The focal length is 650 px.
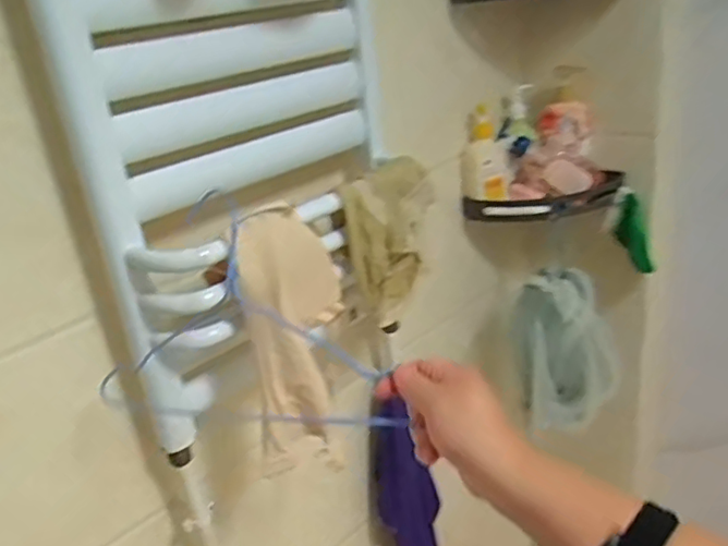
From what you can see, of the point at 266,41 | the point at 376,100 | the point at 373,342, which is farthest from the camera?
the point at 373,342

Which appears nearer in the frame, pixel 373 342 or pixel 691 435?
pixel 373 342

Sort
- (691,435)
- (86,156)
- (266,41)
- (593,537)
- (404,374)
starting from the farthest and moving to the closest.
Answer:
(691,435)
(266,41)
(86,156)
(404,374)
(593,537)

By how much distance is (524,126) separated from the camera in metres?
1.268

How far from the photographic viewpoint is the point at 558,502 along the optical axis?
411 millimetres

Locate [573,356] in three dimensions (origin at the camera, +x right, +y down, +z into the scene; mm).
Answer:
(387, 155, 1215)

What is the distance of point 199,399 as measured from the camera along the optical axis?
79.8 centimetres

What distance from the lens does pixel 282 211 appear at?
2.364 feet

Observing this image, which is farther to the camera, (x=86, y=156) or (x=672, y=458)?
(x=672, y=458)

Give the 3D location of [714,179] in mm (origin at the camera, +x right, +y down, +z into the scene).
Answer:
(566, -151, 1076)

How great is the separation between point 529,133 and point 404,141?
0.267 m

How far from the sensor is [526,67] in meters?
1.227

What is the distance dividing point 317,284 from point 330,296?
2.1cm

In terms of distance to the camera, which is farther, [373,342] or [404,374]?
[373,342]

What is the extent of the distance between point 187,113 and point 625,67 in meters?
0.783

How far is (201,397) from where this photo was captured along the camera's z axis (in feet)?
2.629

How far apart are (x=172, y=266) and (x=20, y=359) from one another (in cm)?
21.3

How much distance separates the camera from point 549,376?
1218mm

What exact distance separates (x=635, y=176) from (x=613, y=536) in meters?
0.958

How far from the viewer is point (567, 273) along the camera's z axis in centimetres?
119.5

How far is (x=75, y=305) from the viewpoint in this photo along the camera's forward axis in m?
0.751

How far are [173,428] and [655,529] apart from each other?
56.0 cm

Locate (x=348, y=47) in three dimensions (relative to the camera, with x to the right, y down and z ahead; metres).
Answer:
(-0.022, -0.303, 0.886)
